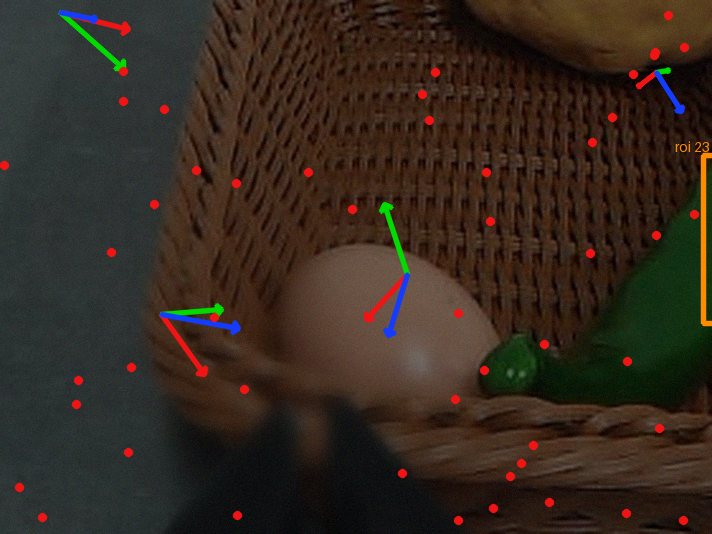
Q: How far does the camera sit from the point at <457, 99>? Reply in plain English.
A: It's about 39.3 cm away.
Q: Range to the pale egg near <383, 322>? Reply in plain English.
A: 24.7 cm.
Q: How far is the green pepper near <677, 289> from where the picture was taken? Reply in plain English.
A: The depth is 27.7 cm.
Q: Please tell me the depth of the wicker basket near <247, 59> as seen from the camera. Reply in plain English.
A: The wicker basket near <247, 59> sits about 30.2 cm away.
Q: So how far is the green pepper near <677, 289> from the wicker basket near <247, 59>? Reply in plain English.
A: 12.4 cm
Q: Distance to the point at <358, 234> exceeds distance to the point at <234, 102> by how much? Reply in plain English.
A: Close to 4.4 cm.
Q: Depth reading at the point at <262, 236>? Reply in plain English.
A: Its depth is about 27.8 cm.
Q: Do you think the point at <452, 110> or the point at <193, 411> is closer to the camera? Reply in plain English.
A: The point at <193, 411> is closer.
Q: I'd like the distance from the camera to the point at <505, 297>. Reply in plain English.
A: Close to 31.8 cm.
